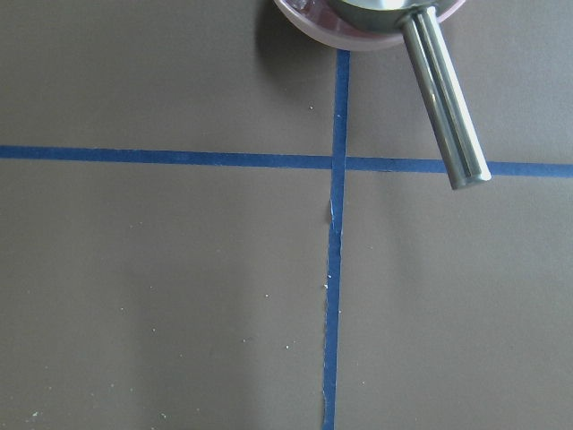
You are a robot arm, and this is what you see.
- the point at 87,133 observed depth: 31.7cm
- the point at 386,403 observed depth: 32.1cm
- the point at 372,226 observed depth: 31.8cm
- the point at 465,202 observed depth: 31.7cm
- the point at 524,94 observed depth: 31.4cm
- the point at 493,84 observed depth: 31.4cm
